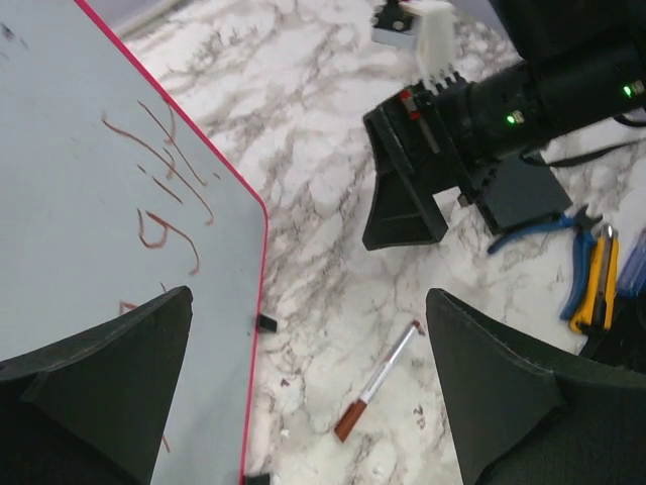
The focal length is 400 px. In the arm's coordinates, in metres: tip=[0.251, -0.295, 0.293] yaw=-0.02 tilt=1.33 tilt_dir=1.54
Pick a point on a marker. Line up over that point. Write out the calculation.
Marker: at (355, 409)
Going straight down, the gripper lands at: (302, 385)
Gap right in the picture: about 0.051 m
Gap up in the picture: about -0.023 m
Picture right, in the arm's axes = (cos(yaw), sin(yaw)) = (cos(-0.02), sin(-0.02)) = (1.000, -0.020)
Picture up, in the arm's axes = (-sin(yaw), cos(yaw)) = (0.020, 1.000)
Move = gap right * picture right + gap up * picture up = 0.051 * (1.000, -0.020) + (-0.023) * (0.020, 1.000) = (0.051, -0.024) m
Target = tip + move = (0.251, -0.295) + (0.051, -0.024) = (0.302, -0.319) m
Length of the move = sqrt(0.051^2 + (-0.024)^2) = 0.056 m
Already lined up (within 0.02 m)? 0.056 >= 0.02, so no
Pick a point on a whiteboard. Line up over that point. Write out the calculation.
Whiteboard: at (124, 209)
Going straight down, the gripper lands at: (302, 385)
Gap right in the picture: about -0.111 m
Gap up in the picture: about 0.076 m
Picture right, in the arm's axes = (cos(yaw), sin(yaw)) = (cos(-0.02), sin(-0.02)) = (1.000, -0.020)
Picture up, in the arm's axes = (-sin(yaw), cos(yaw)) = (0.020, 1.000)
Move = gap right * picture right + gap up * picture up = -0.111 * (1.000, -0.020) + 0.076 * (0.020, 1.000) = (-0.109, 0.078) m
Target = tip + move = (0.251, -0.295) + (-0.109, 0.078) = (0.142, -0.217) m
Length of the move = sqrt((-0.109)^2 + 0.078^2) = 0.134 m
Already lined up (within 0.02 m)? 0.134 >= 0.02, so no
